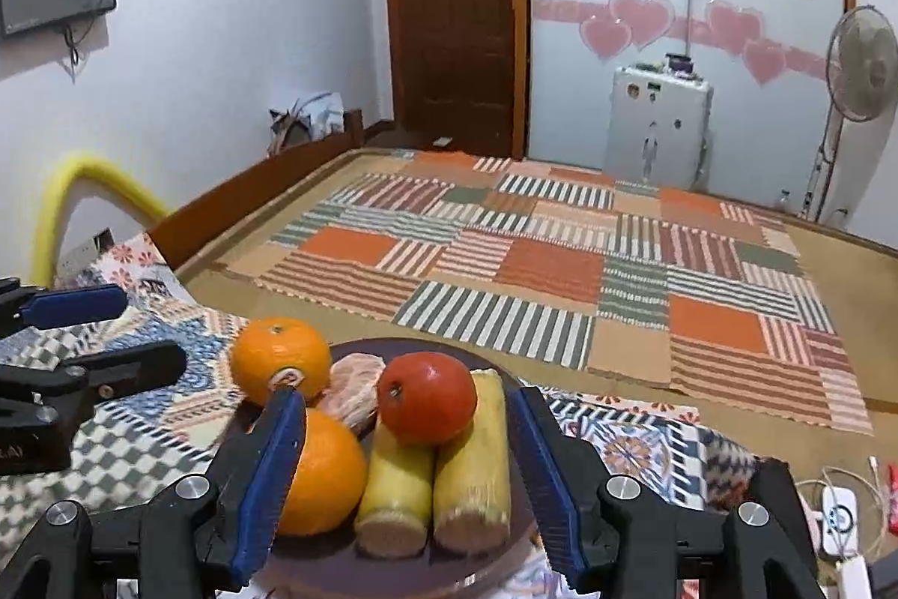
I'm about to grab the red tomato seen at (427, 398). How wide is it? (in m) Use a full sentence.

Measured across, the red tomato seen at (427, 398) comes to 0.048 m.

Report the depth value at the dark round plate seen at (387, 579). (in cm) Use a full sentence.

The depth of the dark round plate seen at (387, 579) is 18.9 cm.

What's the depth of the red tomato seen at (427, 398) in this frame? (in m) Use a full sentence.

The distance between the lens and the red tomato seen at (427, 398) is 0.210 m.

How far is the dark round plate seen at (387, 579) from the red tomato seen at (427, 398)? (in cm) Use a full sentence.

The vector from the dark round plate seen at (387, 579) to the red tomato seen at (427, 398) has a length of 9.2 cm.

